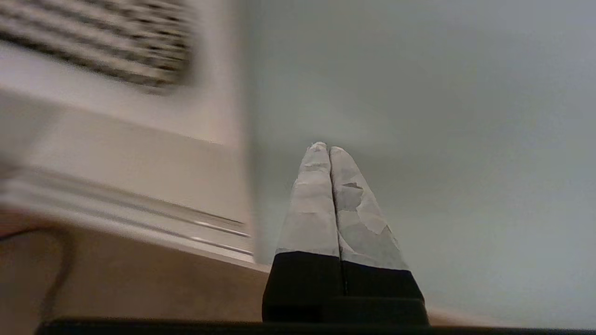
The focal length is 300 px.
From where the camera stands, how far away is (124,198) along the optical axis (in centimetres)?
63.2

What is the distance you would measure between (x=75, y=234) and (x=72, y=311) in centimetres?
21.0

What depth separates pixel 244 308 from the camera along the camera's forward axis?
2.729ft

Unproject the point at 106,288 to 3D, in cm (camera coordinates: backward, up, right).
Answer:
(-79.9, -32.2, -52.0)

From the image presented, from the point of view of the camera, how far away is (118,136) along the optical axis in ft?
2.029

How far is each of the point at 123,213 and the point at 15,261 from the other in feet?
1.436

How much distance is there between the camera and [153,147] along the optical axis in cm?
61.6

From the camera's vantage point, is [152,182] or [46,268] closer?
[152,182]

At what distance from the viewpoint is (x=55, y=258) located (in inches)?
31.74

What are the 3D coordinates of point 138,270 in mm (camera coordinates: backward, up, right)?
(-829, -283, -447)

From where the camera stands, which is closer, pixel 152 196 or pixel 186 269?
pixel 152 196

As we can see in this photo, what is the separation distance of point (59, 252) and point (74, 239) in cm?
4.5

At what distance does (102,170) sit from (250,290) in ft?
1.632

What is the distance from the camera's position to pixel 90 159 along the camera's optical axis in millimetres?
626

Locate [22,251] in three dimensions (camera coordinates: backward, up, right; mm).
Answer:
(-800, -223, -750)

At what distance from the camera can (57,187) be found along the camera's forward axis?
2.131 feet

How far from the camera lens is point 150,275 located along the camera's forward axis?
0.828 m

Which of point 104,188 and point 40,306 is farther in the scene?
point 40,306

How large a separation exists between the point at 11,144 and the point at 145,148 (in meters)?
0.387

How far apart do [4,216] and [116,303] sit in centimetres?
39.4
